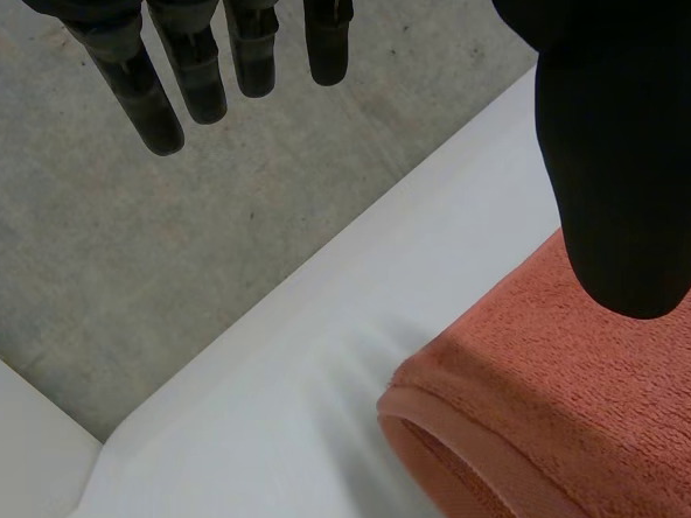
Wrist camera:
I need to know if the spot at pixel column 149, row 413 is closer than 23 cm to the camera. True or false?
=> false
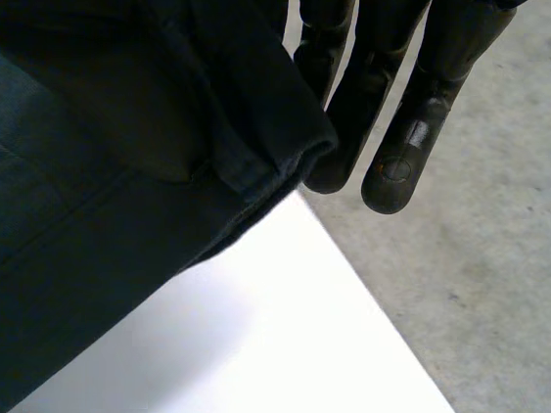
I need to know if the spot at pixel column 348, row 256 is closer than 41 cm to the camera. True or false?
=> false
